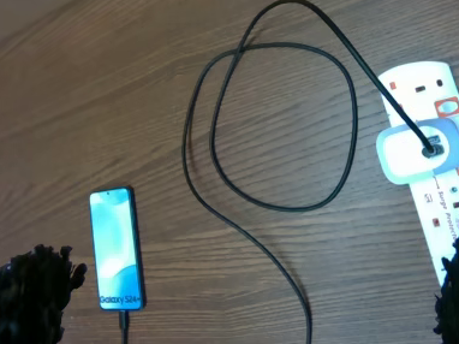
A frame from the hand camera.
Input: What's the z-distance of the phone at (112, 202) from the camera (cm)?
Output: 52.9
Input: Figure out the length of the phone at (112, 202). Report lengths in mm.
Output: 157
